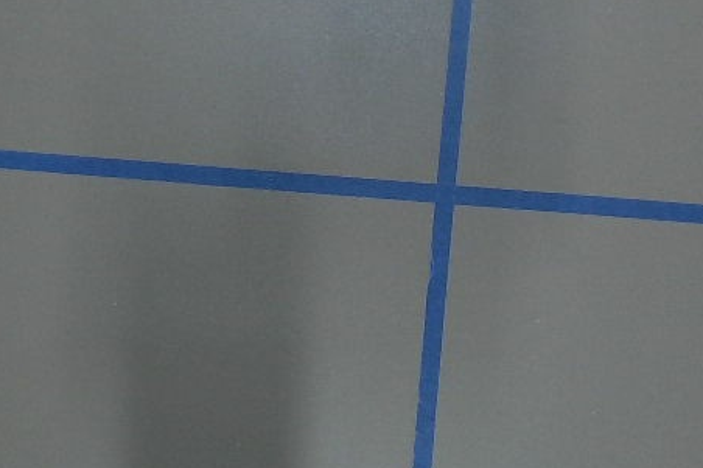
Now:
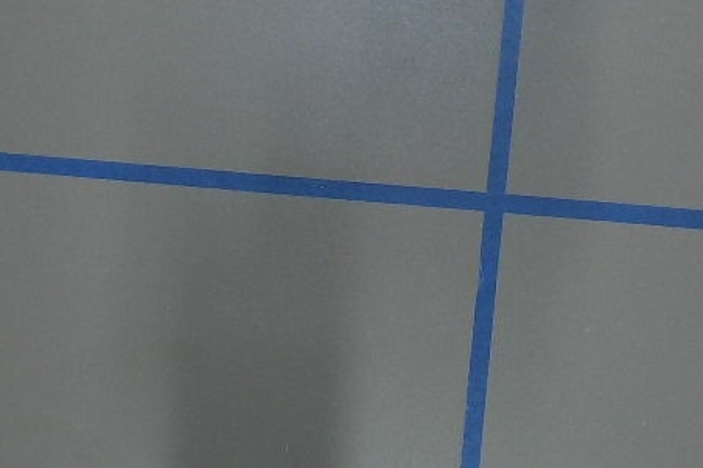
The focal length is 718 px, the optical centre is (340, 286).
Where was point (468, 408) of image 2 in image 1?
[421, 400]
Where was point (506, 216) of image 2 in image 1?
[456, 208]
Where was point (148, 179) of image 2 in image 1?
[93, 172]
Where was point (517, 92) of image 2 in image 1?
[466, 83]
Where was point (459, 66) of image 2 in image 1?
[408, 56]
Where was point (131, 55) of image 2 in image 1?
[74, 44]
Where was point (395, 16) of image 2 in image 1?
[344, 5]
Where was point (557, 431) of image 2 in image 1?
[509, 422]
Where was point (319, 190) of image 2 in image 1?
[268, 182]
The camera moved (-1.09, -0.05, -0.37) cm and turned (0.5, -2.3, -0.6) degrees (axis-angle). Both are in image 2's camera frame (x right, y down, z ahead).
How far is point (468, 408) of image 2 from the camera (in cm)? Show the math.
Same point in image 1: (421, 400)
Lens distortion: small
Corrected for the turn = (421, 400) rotated by (-0.5, 2.3, 0.6) degrees = (449, 408)
Shift in x = 449 - 468 = -19 px
Pixels from centre = 449 - 340 = 109 px
Depth = (focal length × move right - pixels from centre × move ahead) / shift = (718 × (-1.09) - 109 × (-0.37)) / (-19) = (-782.62 - (-40.33)) / (-19) = -742.29 / (-19) = 39.1 cm
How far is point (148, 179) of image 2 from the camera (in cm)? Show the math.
Same point in image 1: (93, 172)
Lens distortion: small
Corrected for the turn = (93, 172) rotated by (-0.5, 2.3, 0.6) degrees = (126, 177)
Shift in x = 126 - 148 = -22 px
Pixels from centre = 126 - 340 = -214 px
Depth = (focal length × move right - pixels from centre × move ahead) / shift = (718 × (-1.09) - (-214) × (-0.37)) / (-22) = (-782.62 - 79.18) / (-22) = -861.8 / (-22) = 39.2 cm
